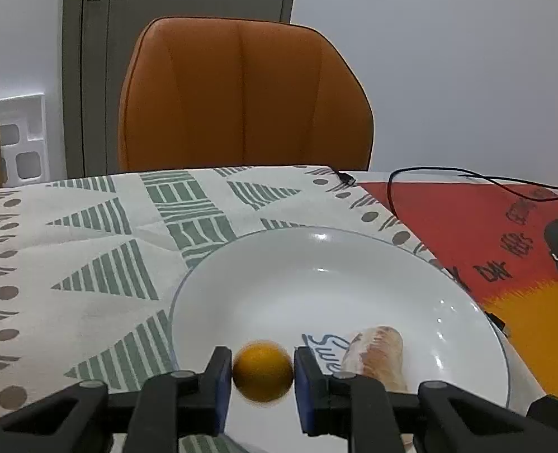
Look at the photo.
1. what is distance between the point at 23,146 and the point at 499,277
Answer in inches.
Approximately 61.9 in.
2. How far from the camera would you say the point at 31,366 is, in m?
0.203 m or so.
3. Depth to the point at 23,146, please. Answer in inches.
The point at 23,146 sits about 53.0 in away.
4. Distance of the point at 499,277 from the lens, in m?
Looks like 0.384 m.
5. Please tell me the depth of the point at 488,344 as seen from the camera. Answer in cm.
Looks like 24.0 cm.
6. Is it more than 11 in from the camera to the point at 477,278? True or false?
True.
